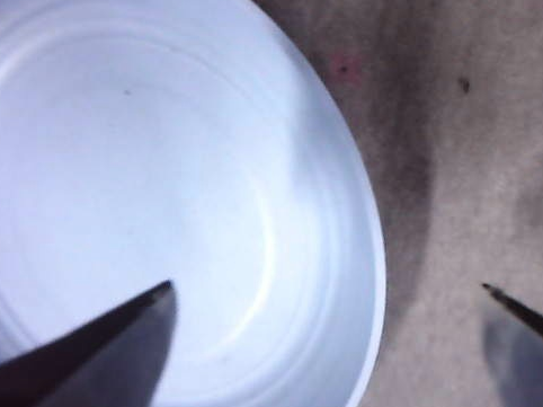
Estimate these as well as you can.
Prompt: What is the separation between the fingertips and the blue plate at (133,188)?
Response: Approx. 10.4 cm.

